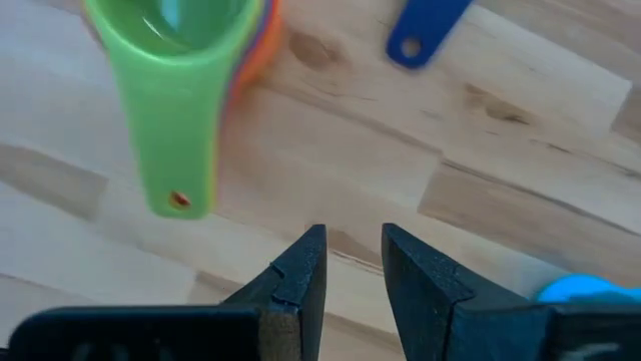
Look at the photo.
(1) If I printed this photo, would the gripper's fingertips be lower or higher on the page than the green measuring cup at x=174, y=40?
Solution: Lower.
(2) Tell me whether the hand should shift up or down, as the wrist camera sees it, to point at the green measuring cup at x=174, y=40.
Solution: Up.
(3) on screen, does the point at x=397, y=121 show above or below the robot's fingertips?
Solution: Above.
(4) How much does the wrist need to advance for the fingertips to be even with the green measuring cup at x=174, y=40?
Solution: Around 6 centimeters.
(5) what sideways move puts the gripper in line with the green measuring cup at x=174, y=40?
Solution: Left: 8 centimeters.
